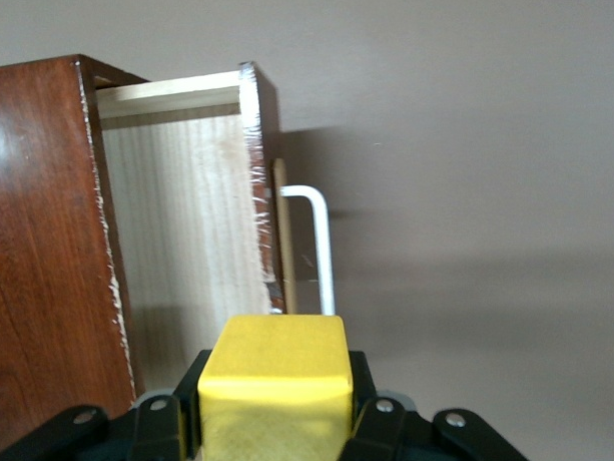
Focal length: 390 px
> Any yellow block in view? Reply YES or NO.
YES
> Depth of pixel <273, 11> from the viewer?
~41.5 centimeters
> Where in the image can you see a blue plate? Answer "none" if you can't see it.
none
